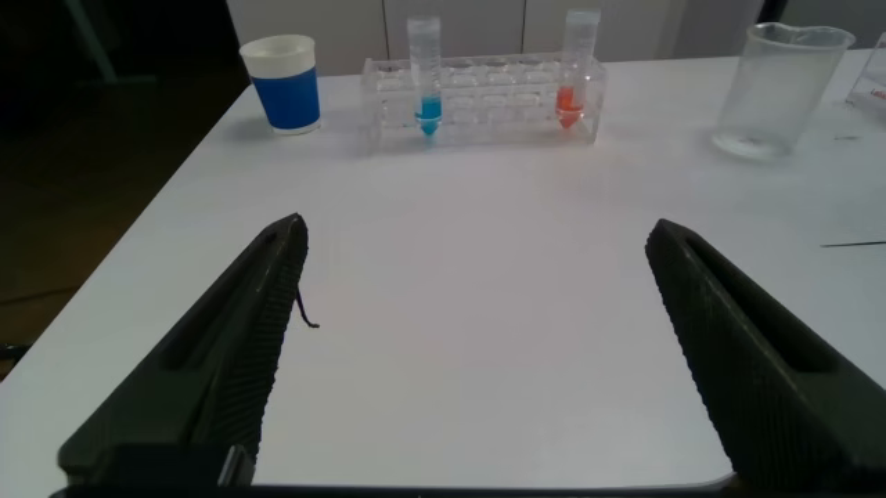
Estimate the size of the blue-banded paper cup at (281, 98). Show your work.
Real size ≈ 10.3 cm
Endpoints: (276, 37), (284, 133)
Size in pixels = √((284 - 276)² + (133 - 37)²) = 96 px
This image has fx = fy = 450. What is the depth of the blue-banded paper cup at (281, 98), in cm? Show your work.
Depth = focal length · real size / size in pixels = 450 · 10.3 / 96 = 48.3 cm
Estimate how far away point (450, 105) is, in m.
0.449
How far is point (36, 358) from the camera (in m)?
0.281
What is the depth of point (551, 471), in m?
0.216
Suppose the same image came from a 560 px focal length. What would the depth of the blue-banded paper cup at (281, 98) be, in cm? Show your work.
Depth = focal length · real size / size in pixels = 560 · 10.3 / 96 = 60.1 cm
